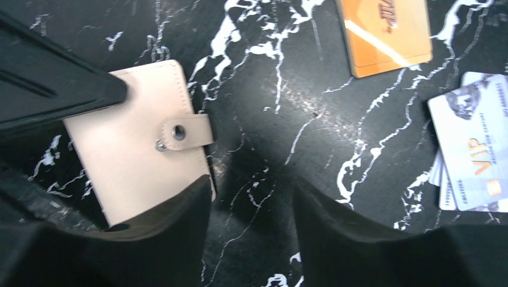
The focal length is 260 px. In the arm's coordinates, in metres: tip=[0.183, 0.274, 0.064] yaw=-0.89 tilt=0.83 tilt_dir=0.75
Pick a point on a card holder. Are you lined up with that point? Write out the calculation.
Card holder: at (140, 140)
Where the gripper would land if it went straight down: (255, 167)
Offset right in the image ≈ -0.074 m
Offset up in the image ≈ 0.023 m
Image right, in the arm's axes = (cos(yaw), sin(yaw)) = (cos(-0.89), sin(-0.89)) = (0.629, -0.777)
Image up, in the arm's axes = (-sin(yaw), cos(yaw)) = (0.777, 0.629)
Move = offset right × image right + offset up × image up = -0.074 × (0.629, -0.777) + 0.023 × (0.777, 0.629) = (-0.029, 0.072) m
New position = tip + move = (0.183, 0.274) + (-0.029, 0.072) = (0.154, 0.346) m
Length of the move = √((-0.029)² + 0.072²) = 0.078 m
Lined up (within 0.02 m)? 0.078 ≥ 0.02, so no
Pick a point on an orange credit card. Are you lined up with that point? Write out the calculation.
Orange credit card: at (387, 30)
Where the gripper would land if it went straight down: (255, 167)
Offset right in the image ≈ 0.094 m
Offset up in the image ≈ 0.098 m
Image right, in the arm's axes = (cos(yaw), sin(yaw)) = (cos(-0.89), sin(-0.89)) = (0.629, -0.777)
Image up, in the arm's axes = (-sin(yaw), cos(yaw)) = (0.777, 0.629)
Move = offset right × image right + offset up × image up = 0.094 × (0.629, -0.777) + 0.098 × (0.777, 0.629) = (0.135, -0.011) m
New position = tip + move = (0.183, 0.274) + (0.135, -0.011) = (0.318, 0.263) m
Length of the move = √(0.135² + (-0.011)²) = 0.135 m
Lined up (within 0.02 m)? 0.135 ≥ 0.02, so no
